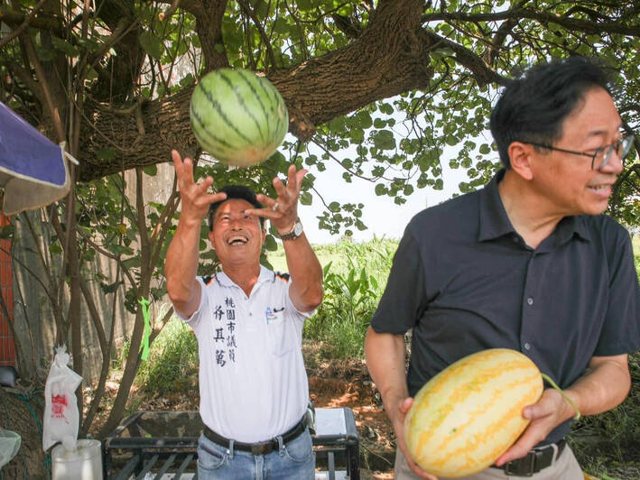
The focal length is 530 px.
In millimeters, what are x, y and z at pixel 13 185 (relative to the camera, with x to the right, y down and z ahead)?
(-1449, -259, 2525)

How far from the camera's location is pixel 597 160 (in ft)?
5.19

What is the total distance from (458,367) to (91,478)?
2.61 metres

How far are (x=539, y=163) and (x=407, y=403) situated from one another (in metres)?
0.84

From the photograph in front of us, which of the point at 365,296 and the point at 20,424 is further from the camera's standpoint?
the point at 365,296

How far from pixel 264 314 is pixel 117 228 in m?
2.20

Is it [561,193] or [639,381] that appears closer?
[561,193]

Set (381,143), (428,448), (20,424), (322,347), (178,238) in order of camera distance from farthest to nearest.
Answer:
(322,347) → (381,143) → (20,424) → (178,238) → (428,448)

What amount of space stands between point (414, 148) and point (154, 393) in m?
4.10

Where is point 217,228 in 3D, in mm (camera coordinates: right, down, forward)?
(-484, -53, 2512)

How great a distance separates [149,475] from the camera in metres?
3.67

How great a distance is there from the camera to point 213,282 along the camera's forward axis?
256 cm

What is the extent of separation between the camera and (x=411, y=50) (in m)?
3.24

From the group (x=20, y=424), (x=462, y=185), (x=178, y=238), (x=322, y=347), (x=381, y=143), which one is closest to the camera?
(x=178, y=238)

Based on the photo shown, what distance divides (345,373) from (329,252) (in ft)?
30.2

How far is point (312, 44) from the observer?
551cm

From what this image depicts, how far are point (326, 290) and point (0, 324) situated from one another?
16.3ft

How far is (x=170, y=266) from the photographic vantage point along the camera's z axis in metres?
2.18

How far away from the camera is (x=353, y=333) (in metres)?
7.46

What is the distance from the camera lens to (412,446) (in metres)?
1.51

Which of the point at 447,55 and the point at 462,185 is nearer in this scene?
the point at 447,55

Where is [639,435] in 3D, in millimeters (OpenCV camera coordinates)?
(2961, 1811, 4966)

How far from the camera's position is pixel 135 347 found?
160 inches
